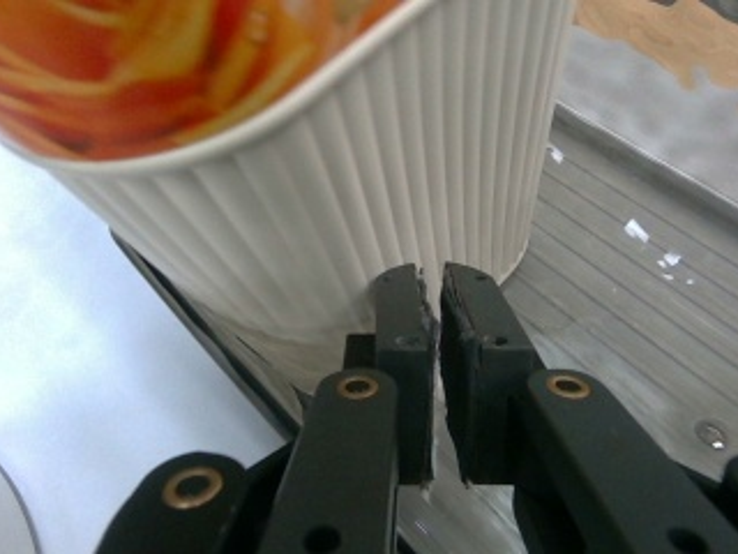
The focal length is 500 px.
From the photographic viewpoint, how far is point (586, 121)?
0.629 ft

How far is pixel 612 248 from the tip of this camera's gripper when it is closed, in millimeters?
92

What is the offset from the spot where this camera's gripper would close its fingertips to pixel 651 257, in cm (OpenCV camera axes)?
(8.2, -1.3, 5.3)

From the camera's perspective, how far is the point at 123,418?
0.17 meters

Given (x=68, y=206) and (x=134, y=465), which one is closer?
(x=134, y=465)

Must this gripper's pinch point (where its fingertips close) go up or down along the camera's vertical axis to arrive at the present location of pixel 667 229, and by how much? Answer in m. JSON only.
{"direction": "up", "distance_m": 0.023}

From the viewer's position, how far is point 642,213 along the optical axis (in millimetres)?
172

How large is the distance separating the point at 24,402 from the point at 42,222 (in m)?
0.08

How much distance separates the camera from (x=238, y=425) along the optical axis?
16.2 centimetres

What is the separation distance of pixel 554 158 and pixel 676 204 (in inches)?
1.79

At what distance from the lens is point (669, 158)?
176mm

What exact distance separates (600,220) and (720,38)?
0.06 metres

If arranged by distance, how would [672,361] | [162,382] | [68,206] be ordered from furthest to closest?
[68,206]
[162,382]
[672,361]

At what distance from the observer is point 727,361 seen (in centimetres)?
14.7

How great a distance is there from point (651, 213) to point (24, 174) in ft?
0.85

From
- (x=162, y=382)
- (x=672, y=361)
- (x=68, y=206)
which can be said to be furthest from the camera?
(x=68, y=206)

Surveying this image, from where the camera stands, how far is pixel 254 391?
0.546 feet

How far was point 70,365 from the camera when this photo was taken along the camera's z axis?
0.18 m

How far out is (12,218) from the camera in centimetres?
21.6

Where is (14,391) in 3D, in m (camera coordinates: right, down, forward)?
(-0.125, 0.040, 0.180)

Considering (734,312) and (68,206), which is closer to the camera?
(734,312)

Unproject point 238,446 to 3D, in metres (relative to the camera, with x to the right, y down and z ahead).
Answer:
(-0.041, 0.053, 0.159)

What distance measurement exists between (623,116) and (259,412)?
16.5 cm

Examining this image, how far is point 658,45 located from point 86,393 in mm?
220

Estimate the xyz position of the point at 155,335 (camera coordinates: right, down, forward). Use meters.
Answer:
(-0.076, 0.021, 0.181)

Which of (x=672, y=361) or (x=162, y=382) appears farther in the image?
(x=162, y=382)

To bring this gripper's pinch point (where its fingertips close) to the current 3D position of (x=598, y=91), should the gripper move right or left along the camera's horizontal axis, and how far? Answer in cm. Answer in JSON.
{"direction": "right", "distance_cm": 7.2}
